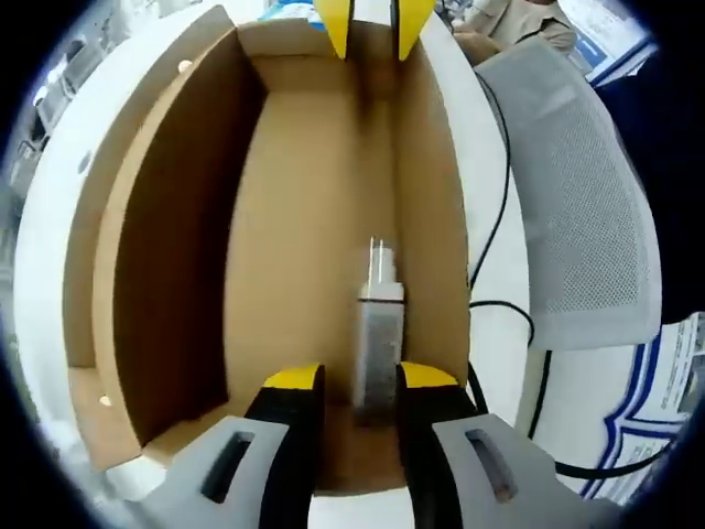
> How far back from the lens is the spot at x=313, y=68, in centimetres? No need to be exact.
Looks like 16 centimetres.
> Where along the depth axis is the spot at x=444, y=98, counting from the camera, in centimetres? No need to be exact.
Roughly 22 centimetres.
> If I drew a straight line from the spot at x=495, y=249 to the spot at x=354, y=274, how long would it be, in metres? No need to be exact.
The distance is about 0.14 metres.
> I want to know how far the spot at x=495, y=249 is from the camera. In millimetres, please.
It's about 194 millimetres away.
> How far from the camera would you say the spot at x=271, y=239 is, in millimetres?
155 millimetres from the camera.
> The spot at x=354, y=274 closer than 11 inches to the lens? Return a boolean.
True
